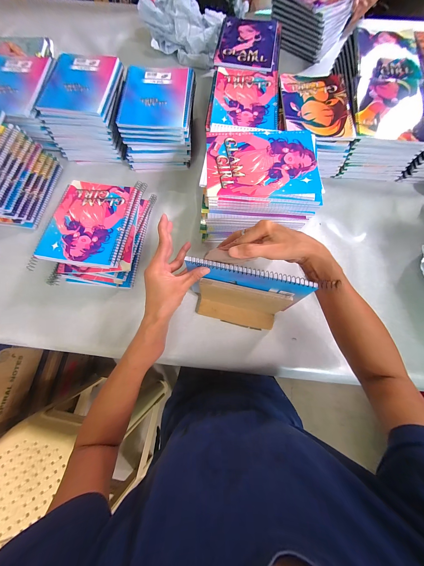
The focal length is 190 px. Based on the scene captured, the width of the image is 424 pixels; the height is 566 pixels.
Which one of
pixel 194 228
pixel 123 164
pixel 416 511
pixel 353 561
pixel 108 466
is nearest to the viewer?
pixel 353 561

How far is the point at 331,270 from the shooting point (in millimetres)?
273

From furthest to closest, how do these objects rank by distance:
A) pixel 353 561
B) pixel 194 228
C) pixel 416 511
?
1. pixel 194 228
2. pixel 416 511
3. pixel 353 561

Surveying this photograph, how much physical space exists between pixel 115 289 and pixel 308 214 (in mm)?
428

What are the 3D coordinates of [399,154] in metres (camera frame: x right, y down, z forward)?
(0.437, -0.300, 0.451)

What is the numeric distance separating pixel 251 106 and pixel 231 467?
657 millimetres

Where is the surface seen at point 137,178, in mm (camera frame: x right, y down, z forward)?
(-205, -284, 529)

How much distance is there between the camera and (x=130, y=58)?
67.7 centimetres

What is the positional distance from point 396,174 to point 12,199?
941 millimetres

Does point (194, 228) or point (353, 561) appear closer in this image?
point (353, 561)

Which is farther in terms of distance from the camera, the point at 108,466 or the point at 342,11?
the point at 342,11

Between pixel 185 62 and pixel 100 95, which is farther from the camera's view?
pixel 185 62

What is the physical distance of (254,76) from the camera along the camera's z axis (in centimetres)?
48.0

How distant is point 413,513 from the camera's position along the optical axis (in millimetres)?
166

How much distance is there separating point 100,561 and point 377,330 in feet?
1.251

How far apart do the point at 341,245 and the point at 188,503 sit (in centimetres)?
53.4

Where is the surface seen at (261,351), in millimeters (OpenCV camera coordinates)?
(101, 140, 398)

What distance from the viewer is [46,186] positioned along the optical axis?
0.503 metres

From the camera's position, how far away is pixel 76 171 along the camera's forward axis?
1.778ft

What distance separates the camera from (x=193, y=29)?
59.2 centimetres

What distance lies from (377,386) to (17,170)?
0.823 meters

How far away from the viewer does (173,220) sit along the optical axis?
1.613 ft

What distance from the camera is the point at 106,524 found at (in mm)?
184
